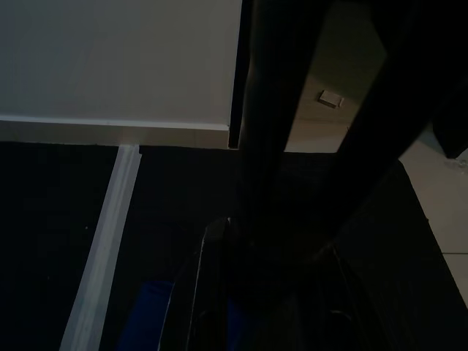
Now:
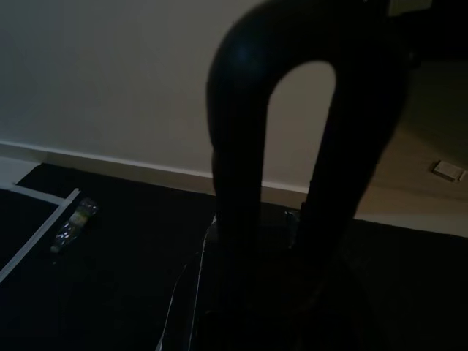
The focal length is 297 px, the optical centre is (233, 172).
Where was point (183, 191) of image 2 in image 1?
[67, 145]
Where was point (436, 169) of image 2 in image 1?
[321, 98]
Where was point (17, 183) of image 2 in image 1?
out of view
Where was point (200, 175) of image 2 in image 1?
[85, 124]
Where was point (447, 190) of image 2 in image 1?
[331, 116]
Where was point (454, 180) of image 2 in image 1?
[335, 106]
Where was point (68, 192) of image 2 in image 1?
out of view
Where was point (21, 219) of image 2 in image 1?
out of view
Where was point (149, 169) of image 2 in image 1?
[12, 122]
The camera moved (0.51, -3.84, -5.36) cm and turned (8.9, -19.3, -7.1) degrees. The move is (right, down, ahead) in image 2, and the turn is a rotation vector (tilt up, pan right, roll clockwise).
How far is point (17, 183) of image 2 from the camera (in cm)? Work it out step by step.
In image 1: out of view, so can't triangulate
Depth by eye ≈ 106.1 cm
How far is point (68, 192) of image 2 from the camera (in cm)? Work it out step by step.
In image 1: out of view, so can't triangulate
Depth by eye ≈ 101.3 cm
